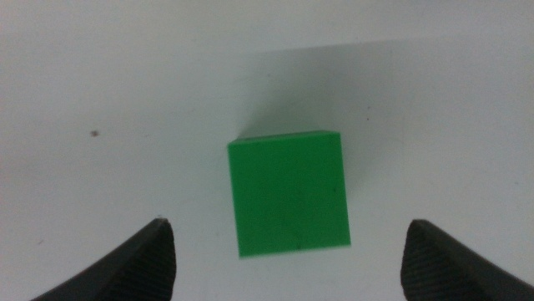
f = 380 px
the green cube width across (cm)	5
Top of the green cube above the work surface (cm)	5
